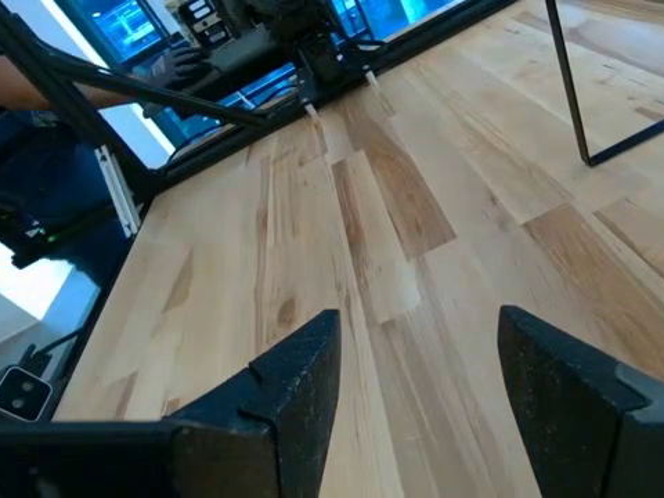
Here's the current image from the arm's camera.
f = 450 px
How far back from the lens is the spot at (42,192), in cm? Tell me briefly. The distance from the camera to the spot at (42,192) is 82.0 centimetres.
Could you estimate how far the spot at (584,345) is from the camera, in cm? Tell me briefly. From the viewpoint of this photo, the spot at (584,345) is 7.7 centimetres away.
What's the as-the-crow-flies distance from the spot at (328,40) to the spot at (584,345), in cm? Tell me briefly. Going straight from the spot at (328,40) to the spot at (584,345) covers 70.0 centimetres.
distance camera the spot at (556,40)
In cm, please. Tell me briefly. The estimated depth of the spot at (556,40) from the camera is 28.3 centimetres.
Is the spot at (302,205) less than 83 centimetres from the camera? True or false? True
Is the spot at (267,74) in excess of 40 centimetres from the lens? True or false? True
